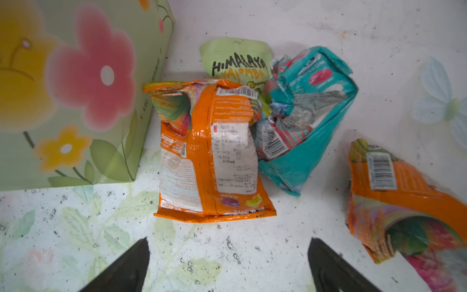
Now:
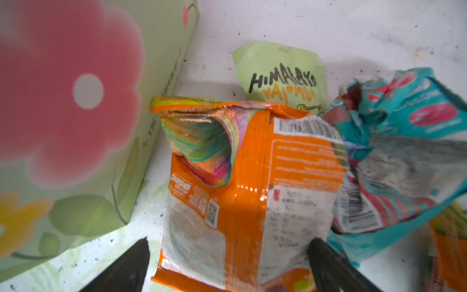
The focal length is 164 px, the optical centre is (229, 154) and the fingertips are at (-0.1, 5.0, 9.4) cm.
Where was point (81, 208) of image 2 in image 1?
[105, 151]
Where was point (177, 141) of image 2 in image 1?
[161, 110]
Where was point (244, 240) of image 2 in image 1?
[203, 162]
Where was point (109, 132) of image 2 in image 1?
[118, 101]
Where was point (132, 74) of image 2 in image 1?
[129, 66]
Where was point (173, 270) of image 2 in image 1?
[169, 208]
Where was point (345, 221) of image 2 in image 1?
[266, 149]
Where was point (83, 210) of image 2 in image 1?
[106, 154]
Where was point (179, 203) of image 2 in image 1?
[166, 152]
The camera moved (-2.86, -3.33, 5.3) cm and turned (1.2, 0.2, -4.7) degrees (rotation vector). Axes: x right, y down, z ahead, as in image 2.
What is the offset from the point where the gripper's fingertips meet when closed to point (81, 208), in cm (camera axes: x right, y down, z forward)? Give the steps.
Same point in image 1: (105, 151)
Lens distortion: small
Corrected for the turn = (105, 151) rotated by (-1.2, -0.2, 4.7) degrees = (105, 144)
Shift in y = 144 - 208 = -64 px
Pixels from centre = 144 - 154 = -10 px
Depth = (focal length · move down - pixels from centre · move ahead) / shift = (164 · (-3.33) - (-10) · 5.3) / (-64) = (-546.12 - (-53)) / (-64) = -493.12 / (-64) = 7.7 cm
Right of the camera ≈ -7.0 cm
Down from the camera ≈ 2.3 cm
Offset = (right, down, depth) - fingertips = (-7.0, 2.3, 7.7) - (-0.1, 5.0, 9.4) = (-6.9, -2.7, -1.7) cm
Is that point where the fingertips would close? no
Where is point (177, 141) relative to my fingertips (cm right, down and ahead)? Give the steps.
Same point in image 1: (161, 110)
Lens distortion: small
Corrected for the turn = (161, 110) rotated by (-1.2, -0.2, 4.7) degrees = (164, 108)
Shift in y = 108 - 141 = -33 px
Pixels from centre = 108 - 154 = -46 px
Depth = (focal length · move down - pixels from centre · move ahead) / shift = (164 · (-3.33) - (-46) · 5.3) / (-33) = (-546.12 - (-243.8)) / (-33) = -302.32 / (-33) = 9.2 cm
Right of the camera = (x - centre x) · depth / focal length = (177 - 229) · 9.2 / 164 = -2.9 cm
Down from the camera = (y - centre y) · depth / focal length = (141 - 154) · 9.2 / 164 = -0.7 cm
Offset = (right, down, depth) - fingertips = (-2.9, -0.7, 9.2) - (-0.1, 5.0, 9.4) = (-2.8, -5.7, -0.2) cm
Is that point where the fingertips would close? no
